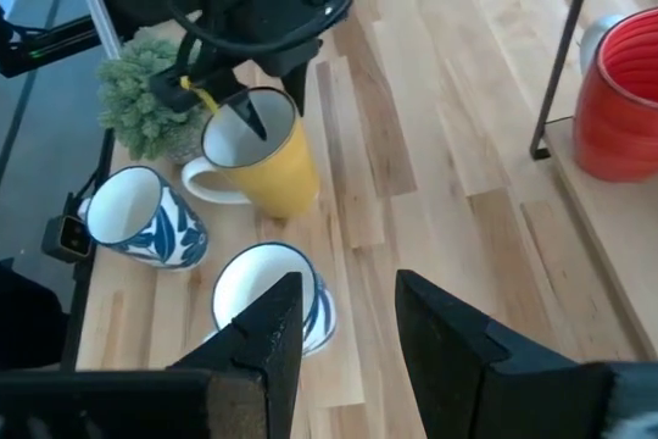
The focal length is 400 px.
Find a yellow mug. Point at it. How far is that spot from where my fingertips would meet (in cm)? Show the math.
Where the fingertips would meet: at (351, 287), depth ≈ 10.9 cm
Yellow mug: at (269, 168), depth ≈ 34.3 cm
Ahead = object depth - fingertip depth = 34.3 - 10.9 = 23.4 cm
Right of the fingertips ≈ -4.8 cm
Down from the fingertips ≈ -6.3 cm
Distance = √(ahead² + right² + down²) = √(23.4² + (-4.8)² + (-6.3)²) = 24.7 cm
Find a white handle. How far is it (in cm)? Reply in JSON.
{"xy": [223, 196], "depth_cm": 44.6}
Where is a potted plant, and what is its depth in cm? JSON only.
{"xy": [157, 133], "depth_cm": 43.1}
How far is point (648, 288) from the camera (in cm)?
28.1
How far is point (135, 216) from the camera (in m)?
0.399
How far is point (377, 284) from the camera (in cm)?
38.4
